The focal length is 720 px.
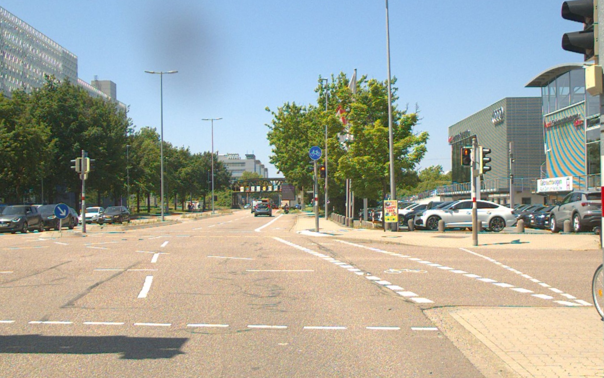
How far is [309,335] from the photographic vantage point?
7936 millimetres

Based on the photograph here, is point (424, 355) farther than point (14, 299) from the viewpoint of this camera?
No

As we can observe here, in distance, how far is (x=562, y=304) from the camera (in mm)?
10035

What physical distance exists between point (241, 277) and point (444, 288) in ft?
12.7

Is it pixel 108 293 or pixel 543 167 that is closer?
pixel 108 293

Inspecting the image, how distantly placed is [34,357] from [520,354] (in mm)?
4571

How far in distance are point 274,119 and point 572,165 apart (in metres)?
26.6

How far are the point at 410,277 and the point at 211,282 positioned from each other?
3.67 metres

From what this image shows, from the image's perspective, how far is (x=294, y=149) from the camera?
63190 mm

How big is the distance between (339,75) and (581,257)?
49671mm

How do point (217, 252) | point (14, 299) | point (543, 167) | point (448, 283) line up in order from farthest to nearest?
point (543, 167) > point (217, 252) > point (448, 283) > point (14, 299)

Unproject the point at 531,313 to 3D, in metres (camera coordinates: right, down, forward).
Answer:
(2.96, 1.53, 9.22)

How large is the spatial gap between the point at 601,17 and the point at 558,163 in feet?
187

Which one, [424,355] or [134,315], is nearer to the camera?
[424,355]

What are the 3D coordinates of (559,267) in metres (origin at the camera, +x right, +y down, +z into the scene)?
(5.42, 1.58, 15.04)

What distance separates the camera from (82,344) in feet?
24.3

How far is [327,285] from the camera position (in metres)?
12.3

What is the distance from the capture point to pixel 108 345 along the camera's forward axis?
727cm

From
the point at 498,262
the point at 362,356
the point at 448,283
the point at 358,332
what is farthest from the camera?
the point at 498,262

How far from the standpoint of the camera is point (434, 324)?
28.4 ft

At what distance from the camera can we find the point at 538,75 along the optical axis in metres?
62.3

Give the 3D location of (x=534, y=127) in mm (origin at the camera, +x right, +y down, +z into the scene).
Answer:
(24328, -6104, 75294)

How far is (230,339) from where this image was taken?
7.69 m
